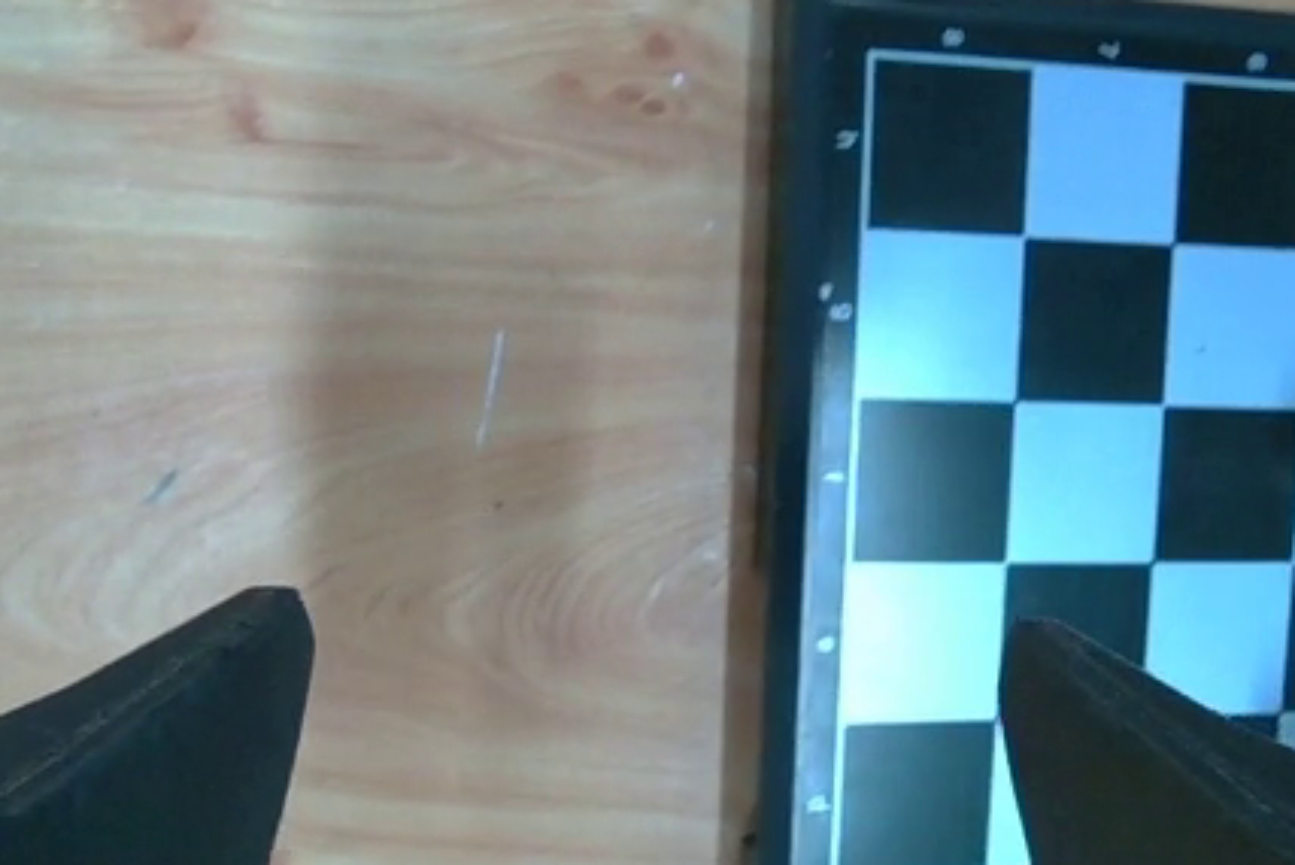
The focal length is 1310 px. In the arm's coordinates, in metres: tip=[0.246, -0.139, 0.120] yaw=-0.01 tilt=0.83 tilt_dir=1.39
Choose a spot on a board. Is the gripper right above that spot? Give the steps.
Board: pixel (1135, 204)
Going straight down, the gripper lands at: (552, 536)
Offset right in the picture ~ 0.110 m
Offset up in the picture ~ 0.067 m
Picture right, in the arm's axes = (cos(yaw), sin(yaw)) = (cos(-0.01), sin(-0.01)) = (1.000, -0.010)
Picture up, in the arm's axes = (-sin(yaw), cos(yaw)) = (0.010, 1.000)
Move = offset right * picture right + offset up * picture up = 0.110 * (1.000, -0.010) + 0.067 * (0.010, 1.000) = (0.111, 0.066) m
Goal = tip + move = (0.246, -0.139) + (0.111, 0.066) = (0.357, -0.073) m
Length of the move = sqrt(0.111**2 + 0.066**2) = 0.129 m
Lined up (within 0.02 m)? 0.129 >= 0.02, so no
